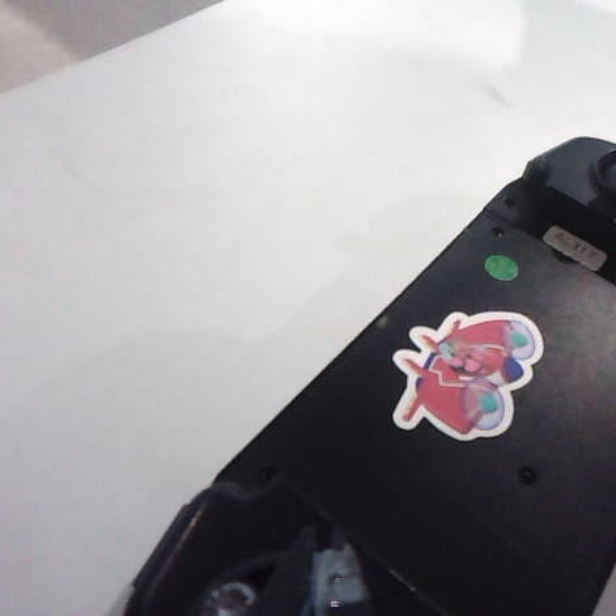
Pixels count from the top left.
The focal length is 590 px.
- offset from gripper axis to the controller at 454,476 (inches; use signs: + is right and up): [1.1, -0.9]
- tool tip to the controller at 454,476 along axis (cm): 4.0
